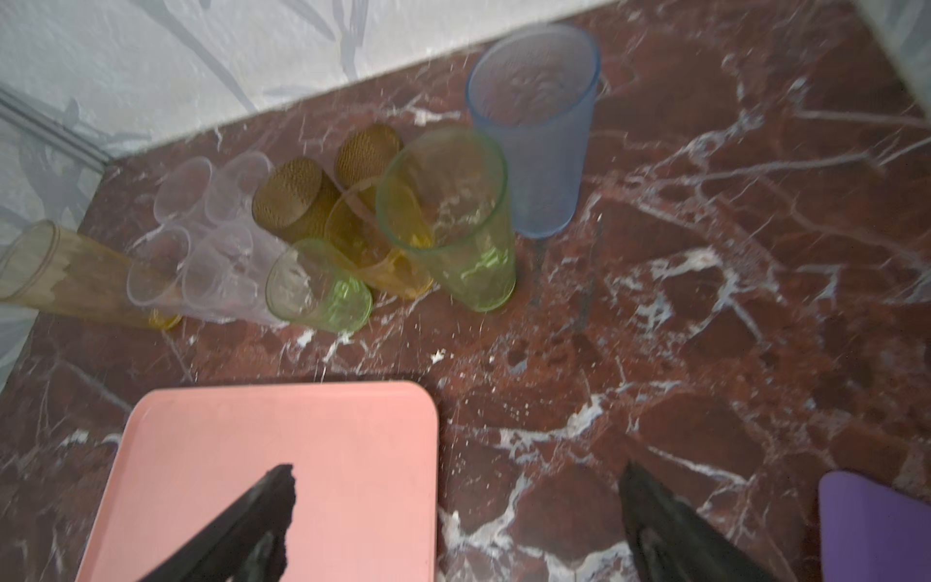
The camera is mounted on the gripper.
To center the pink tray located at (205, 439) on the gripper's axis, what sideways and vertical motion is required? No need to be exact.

left: 10 inches, down: 8 inches

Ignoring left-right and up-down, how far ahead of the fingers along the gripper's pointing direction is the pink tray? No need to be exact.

8 inches

